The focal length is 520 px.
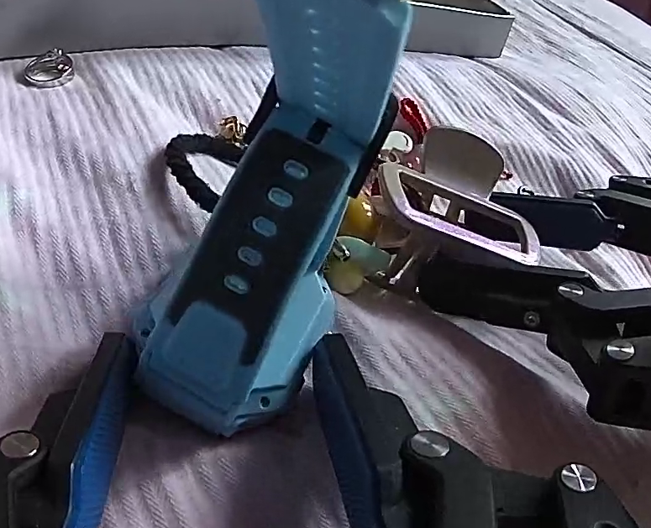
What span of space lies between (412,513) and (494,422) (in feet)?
0.21

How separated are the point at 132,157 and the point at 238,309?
0.278 feet

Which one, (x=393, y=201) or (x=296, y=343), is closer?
(x=296, y=343)

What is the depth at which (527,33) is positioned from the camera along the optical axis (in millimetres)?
377

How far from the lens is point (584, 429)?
13.2 centimetres

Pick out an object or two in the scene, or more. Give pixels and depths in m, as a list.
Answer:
- blue watch [240,330]: 0.093 m
- silver tray [232,23]: 0.218 m

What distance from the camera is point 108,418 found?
8.6 cm

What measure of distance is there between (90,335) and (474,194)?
0.13 m

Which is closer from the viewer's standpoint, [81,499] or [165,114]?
[81,499]

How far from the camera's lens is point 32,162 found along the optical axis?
0.13 m

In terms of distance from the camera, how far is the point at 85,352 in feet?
0.33

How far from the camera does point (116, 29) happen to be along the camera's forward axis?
19.1 centimetres

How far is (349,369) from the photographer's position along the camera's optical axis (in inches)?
4.10

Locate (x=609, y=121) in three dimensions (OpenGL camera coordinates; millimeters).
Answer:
(184, 83, -285)

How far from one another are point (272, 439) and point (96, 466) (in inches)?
1.57

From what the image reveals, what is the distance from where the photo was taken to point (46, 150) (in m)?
0.14

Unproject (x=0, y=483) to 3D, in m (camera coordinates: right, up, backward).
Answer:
(-0.045, -0.034, -0.060)

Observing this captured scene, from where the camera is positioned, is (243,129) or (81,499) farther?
(243,129)
